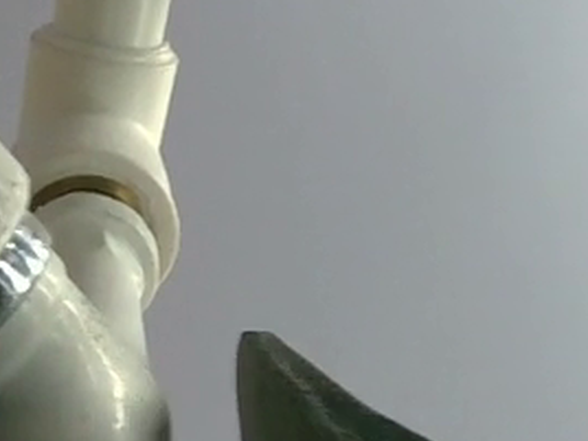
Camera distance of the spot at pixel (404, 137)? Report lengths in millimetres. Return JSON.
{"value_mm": 687}
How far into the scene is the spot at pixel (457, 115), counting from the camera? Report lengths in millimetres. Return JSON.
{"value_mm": 696}
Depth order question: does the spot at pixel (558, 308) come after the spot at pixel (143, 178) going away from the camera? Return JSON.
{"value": true}
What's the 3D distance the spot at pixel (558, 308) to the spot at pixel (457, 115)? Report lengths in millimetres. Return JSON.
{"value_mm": 161}
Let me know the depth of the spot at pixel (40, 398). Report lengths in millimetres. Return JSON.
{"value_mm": 112}
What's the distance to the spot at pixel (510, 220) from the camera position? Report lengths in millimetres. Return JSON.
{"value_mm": 718}
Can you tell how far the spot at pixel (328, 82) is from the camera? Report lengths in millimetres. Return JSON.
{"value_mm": 665}
